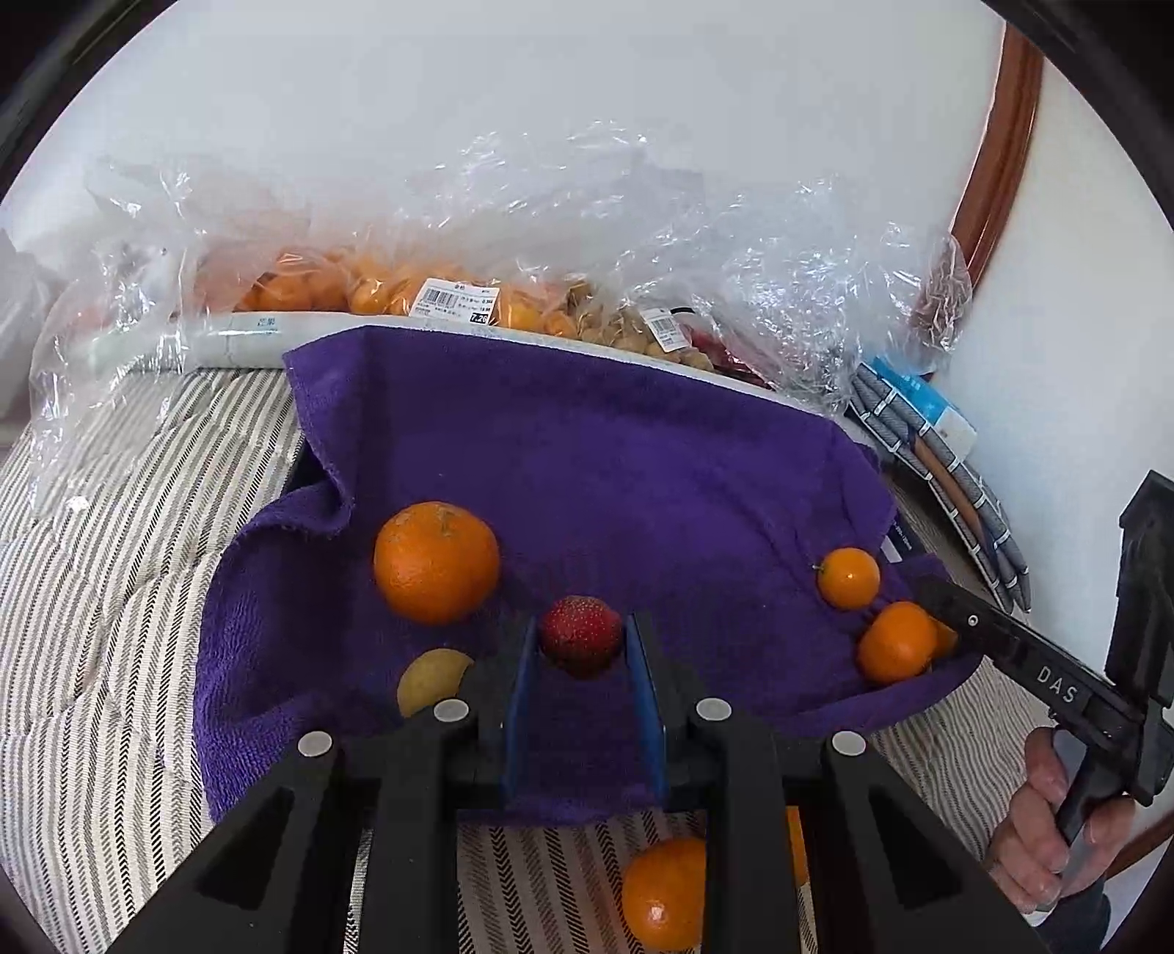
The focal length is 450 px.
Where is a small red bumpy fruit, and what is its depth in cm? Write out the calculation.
Location: (581, 635)
Opposite edges: (547, 611), (615, 657)
Size in the image = sqrt((615 - 547)**2 + (657 - 611)**2) = 82 px
Real size ~ 2.1 cm
Distance = focal length * real size / size in the image = 450 * 2.1 / 82 = 11.5 cm
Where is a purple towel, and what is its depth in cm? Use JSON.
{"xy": [588, 469], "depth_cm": 22.3}
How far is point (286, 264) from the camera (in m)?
0.240
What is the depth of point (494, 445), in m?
0.214
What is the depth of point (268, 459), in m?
0.174
